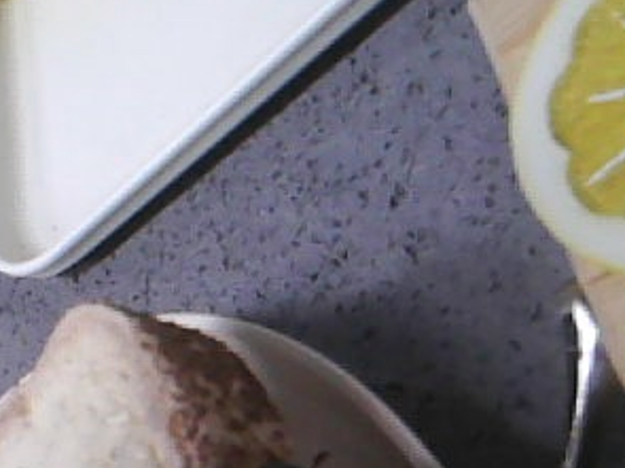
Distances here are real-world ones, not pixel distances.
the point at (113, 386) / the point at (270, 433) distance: 1.1 in
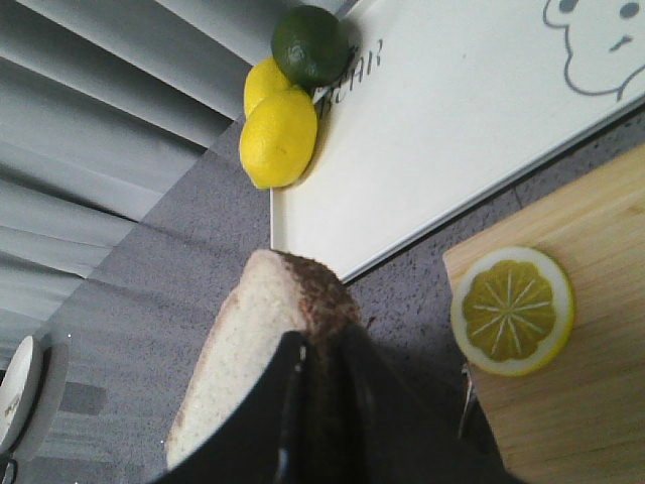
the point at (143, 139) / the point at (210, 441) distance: 25.5 in
